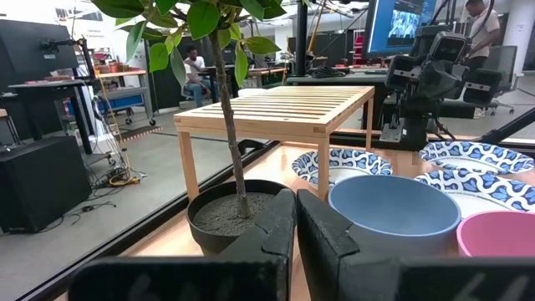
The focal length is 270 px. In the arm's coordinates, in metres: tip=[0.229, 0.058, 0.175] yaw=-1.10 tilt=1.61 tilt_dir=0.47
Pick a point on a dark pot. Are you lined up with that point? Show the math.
Dark pot: pixel (212, 242)
Going straight down, the gripper lands: below the image
Gap right in the image ~ -0.067 m
Gap up in the image ~ 0.110 m
Image right, in the arm's axes = (cos(yaw), sin(yaw)) = (cos(-1.10), sin(-1.10)) = (0.454, -0.891)
Image up, in the arm's axes = (-sin(yaw), cos(yaw)) = (0.891, 0.454)
Move = gap right * image right + gap up * image up = -0.067 * (0.454, -0.891) + 0.110 * (0.891, 0.454) = (0.068, 0.110) m
Goal = tip + move = (0.229, 0.058) + (0.068, 0.110) = (0.297, 0.168) m
Distance to move = sqrt(0.068**2 + 0.110**2) = 0.129 m
Lined up (within 0.02 m)? 0.129 >= 0.02, so no
